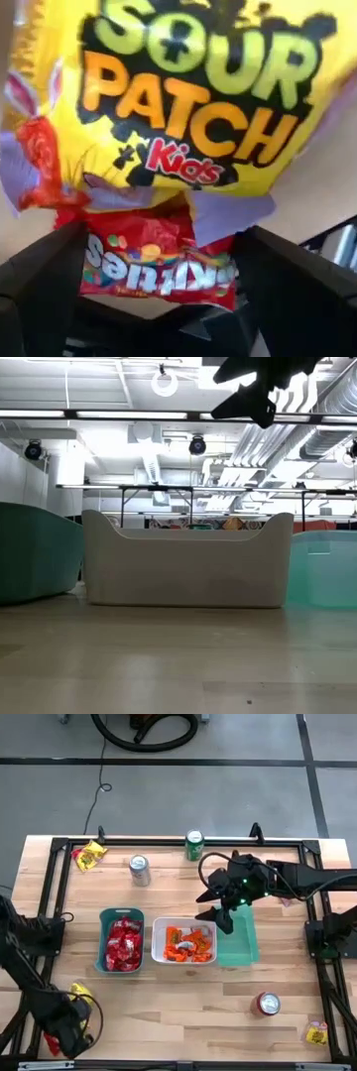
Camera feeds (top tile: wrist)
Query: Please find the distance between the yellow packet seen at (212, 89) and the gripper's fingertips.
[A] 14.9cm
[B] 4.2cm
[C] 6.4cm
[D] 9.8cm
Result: [C] 6.4cm
